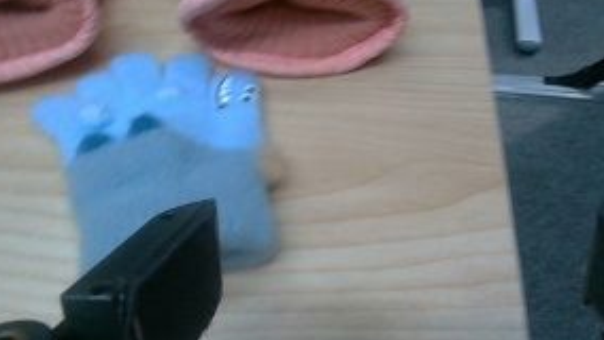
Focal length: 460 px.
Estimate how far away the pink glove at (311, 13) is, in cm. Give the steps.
Physical span ≈ 9.8 cm
Opposite edges: (179, 13), (405, 13)
Span in pixels = 405 - 179 = 226 px
Depth = focal length * physical span / span in pixels = 460 * 9.8 / 226 = 19.9 cm
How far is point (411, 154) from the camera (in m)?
0.18
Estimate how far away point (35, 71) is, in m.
0.20
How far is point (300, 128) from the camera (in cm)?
18.8
